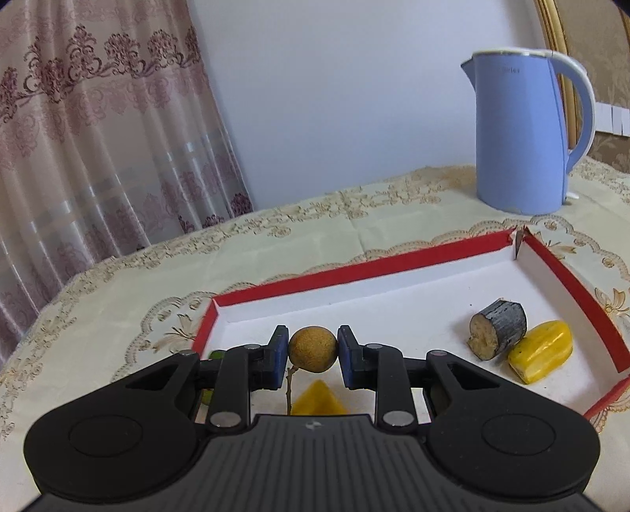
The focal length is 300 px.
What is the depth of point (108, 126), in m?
0.674
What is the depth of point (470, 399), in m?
0.062
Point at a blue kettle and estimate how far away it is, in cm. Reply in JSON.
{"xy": [523, 130], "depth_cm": 27.9}
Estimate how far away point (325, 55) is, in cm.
84.5
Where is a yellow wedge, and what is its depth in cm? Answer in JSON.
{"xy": [317, 399], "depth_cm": 16.6}
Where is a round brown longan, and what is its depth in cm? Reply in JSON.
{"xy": [312, 349], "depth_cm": 12.6}
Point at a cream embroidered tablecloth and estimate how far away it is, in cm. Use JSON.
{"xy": [275, 236], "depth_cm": 43.6}
